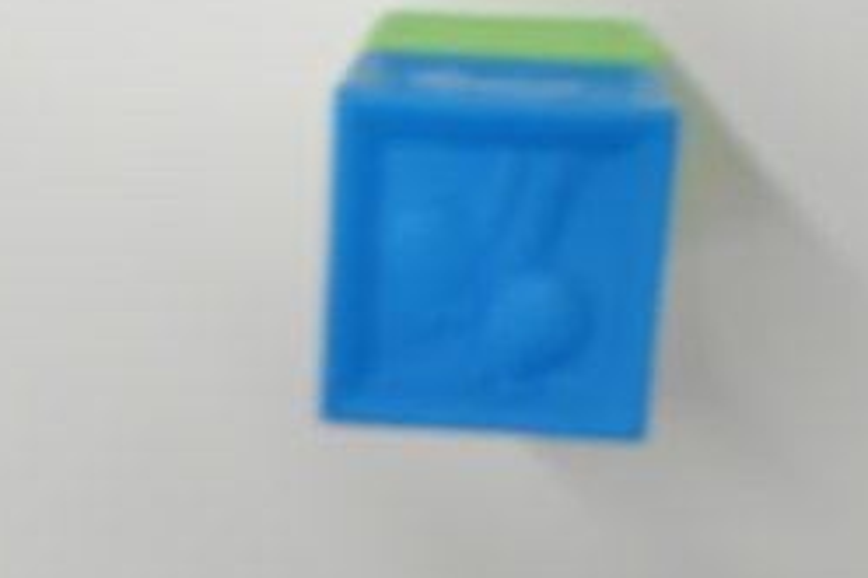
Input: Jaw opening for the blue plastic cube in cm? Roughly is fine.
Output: 5
